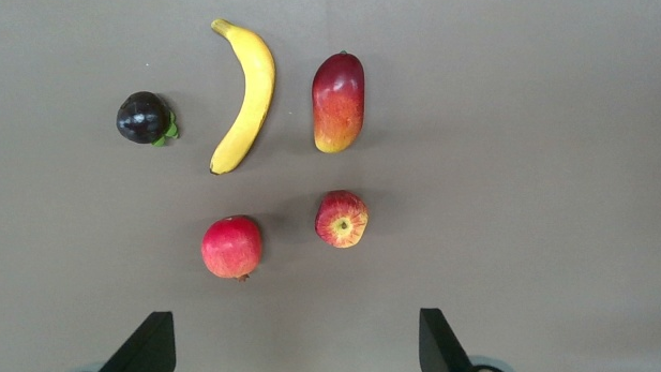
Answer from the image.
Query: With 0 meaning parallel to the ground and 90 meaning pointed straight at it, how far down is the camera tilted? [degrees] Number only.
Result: 70
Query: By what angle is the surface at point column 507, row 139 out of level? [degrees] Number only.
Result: 0
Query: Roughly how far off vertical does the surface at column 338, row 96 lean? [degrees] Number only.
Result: 86
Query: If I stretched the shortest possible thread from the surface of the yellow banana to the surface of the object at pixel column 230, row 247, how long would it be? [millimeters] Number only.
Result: 59
